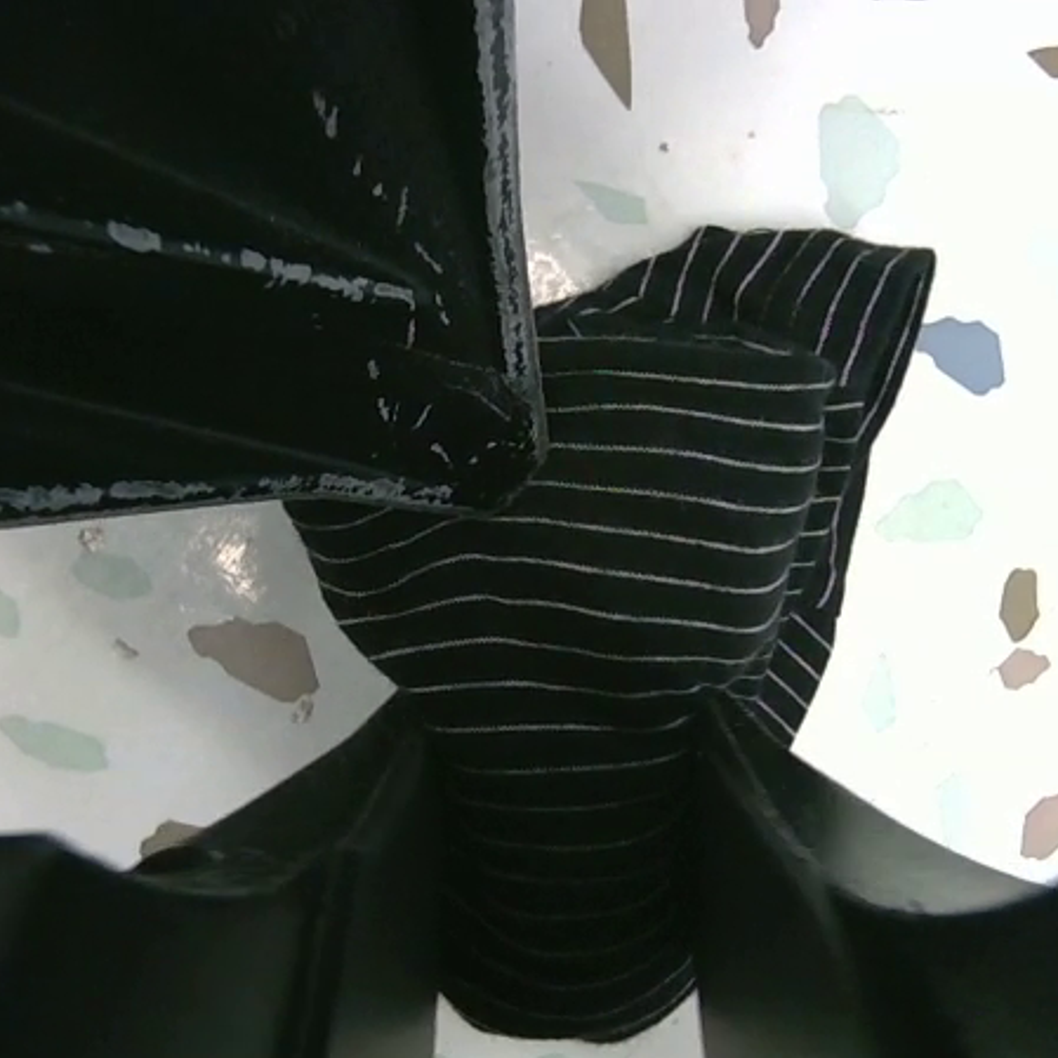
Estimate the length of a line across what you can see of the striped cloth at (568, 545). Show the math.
True size ≈ 10.9 cm
Edges: (445, 995), (647, 262)
Apparent size = √((647 − 445)² + (995 − 262)²) = 760 px
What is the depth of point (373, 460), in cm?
9.5
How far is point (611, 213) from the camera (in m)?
0.144
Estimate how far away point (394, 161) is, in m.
0.074
